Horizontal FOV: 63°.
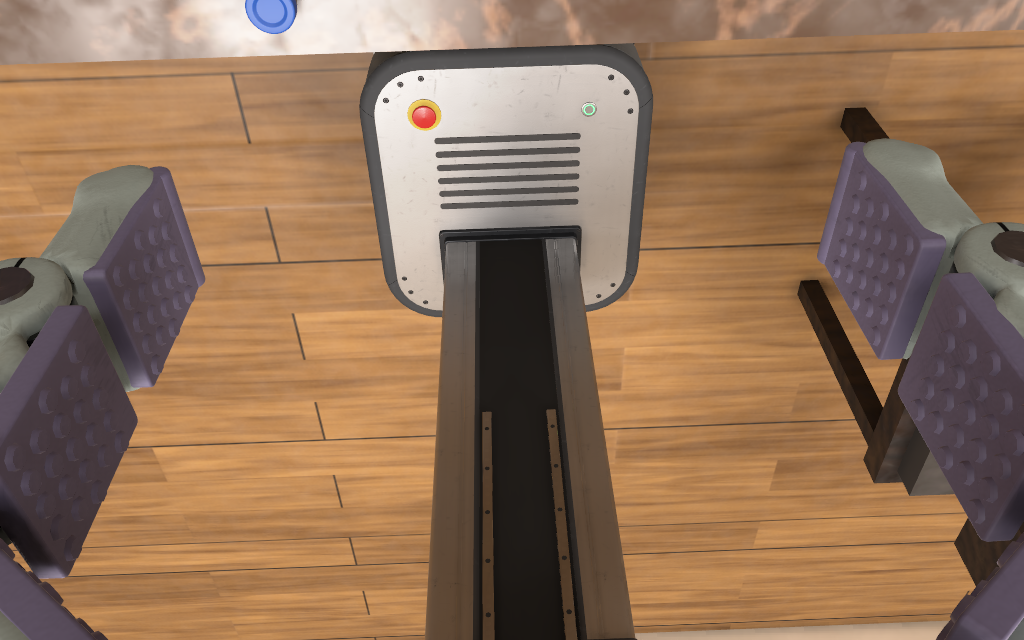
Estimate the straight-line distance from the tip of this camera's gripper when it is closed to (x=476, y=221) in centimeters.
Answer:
115.3

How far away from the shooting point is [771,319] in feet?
5.783

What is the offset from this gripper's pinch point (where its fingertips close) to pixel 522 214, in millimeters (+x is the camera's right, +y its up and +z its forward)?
(16, 144, 1138)

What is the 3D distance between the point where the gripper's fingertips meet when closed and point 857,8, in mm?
528

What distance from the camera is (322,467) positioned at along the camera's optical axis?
2.030m

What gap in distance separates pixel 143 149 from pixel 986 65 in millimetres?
1456

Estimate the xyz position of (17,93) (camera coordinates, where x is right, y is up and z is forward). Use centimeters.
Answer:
(-82.4, 37.7, 138.6)

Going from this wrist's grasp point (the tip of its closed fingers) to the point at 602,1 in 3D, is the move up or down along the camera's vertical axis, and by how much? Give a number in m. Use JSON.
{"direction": "up", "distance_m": 0.196}

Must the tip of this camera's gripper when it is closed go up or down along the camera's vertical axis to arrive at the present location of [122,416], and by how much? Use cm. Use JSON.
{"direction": "down", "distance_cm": 3.2}

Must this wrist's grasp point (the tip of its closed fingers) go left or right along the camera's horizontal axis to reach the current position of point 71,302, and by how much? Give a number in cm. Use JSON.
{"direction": "left", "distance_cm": 5.8}

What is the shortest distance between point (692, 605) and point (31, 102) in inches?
83.63

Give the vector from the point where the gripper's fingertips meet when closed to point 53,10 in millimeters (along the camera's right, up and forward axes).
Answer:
(-305, 188, 415)

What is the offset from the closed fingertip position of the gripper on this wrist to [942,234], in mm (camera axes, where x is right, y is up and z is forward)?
(58, -7, -27)

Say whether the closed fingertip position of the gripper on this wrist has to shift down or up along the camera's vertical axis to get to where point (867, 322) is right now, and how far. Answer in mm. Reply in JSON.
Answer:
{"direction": "down", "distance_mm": 19}

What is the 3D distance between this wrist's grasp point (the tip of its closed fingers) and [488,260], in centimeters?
110.9

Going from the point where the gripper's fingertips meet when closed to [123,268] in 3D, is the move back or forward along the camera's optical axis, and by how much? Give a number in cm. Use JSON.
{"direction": "back", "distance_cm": 2.5}

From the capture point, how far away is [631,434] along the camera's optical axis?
1986 mm

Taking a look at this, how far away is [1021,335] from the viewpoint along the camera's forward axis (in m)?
0.097

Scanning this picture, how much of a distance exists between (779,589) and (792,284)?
3.822 ft

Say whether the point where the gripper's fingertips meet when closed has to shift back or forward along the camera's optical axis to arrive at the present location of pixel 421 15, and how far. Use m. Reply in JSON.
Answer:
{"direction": "forward", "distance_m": 0.424}
